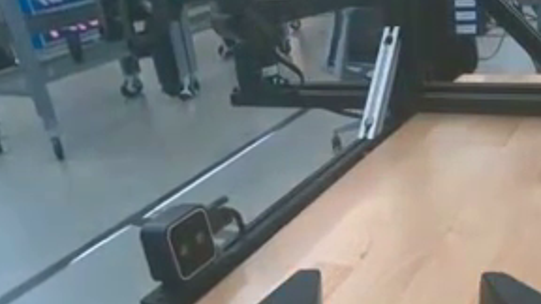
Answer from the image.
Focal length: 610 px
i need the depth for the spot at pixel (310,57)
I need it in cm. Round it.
94 cm.
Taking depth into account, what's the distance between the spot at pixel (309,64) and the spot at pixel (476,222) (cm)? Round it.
51 cm.
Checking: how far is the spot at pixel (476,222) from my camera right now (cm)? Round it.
48 cm.
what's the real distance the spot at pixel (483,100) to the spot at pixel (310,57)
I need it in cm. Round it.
30 cm.
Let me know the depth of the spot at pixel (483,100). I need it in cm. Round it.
73 cm.
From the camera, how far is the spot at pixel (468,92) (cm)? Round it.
77 cm.
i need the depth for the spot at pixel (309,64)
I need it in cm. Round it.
95 cm.
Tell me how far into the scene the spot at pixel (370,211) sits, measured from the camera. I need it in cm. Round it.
54 cm.
